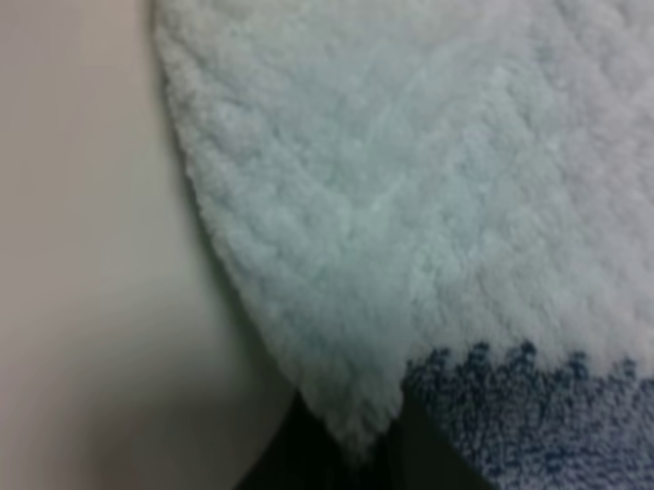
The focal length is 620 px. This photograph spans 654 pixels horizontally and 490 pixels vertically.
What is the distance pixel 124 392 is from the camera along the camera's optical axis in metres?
0.125

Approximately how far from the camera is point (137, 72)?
105mm

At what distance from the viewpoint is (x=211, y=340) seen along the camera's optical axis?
0.401ft

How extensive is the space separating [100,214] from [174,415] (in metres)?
0.044

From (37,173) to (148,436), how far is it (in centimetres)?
5.7

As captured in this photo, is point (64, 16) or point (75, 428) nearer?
point (64, 16)

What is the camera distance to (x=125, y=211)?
4.44 inches

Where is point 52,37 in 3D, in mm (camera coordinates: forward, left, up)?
(103, 45, 34)

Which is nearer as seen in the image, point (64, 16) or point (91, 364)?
point (64, 16)

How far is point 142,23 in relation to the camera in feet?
0.338

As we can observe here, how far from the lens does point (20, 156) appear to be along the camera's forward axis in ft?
0.357

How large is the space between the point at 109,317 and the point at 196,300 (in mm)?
17

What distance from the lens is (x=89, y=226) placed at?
113 mm

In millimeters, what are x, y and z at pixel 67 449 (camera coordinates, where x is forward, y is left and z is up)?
(128, 53, -41)

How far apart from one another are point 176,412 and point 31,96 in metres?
0.066

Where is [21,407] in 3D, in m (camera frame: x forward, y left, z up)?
(0.124, 0.061, -0.032)

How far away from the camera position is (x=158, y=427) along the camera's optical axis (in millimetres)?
128

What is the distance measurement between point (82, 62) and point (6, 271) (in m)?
0.041

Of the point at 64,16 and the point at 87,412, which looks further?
the point at 87,412

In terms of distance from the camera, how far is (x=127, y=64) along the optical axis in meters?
0.105

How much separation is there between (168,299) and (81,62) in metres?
0.044
